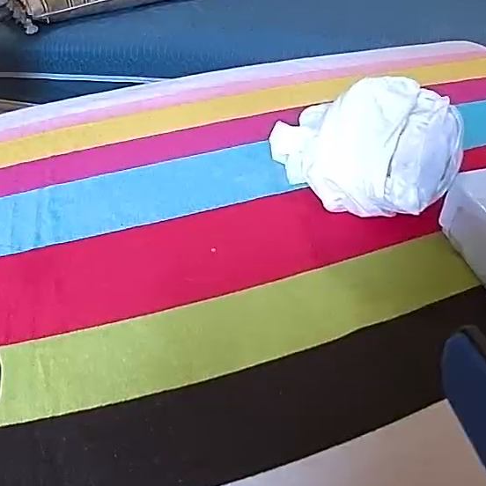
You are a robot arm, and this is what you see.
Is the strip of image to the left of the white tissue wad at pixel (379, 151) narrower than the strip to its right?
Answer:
no
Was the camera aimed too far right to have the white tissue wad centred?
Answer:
no
